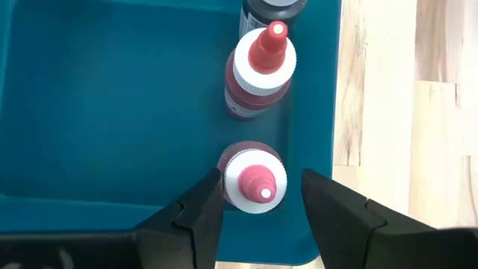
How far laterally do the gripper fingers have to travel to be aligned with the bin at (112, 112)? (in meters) Probably 0.115 m left.
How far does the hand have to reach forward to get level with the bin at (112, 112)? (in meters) 0.095 m more.
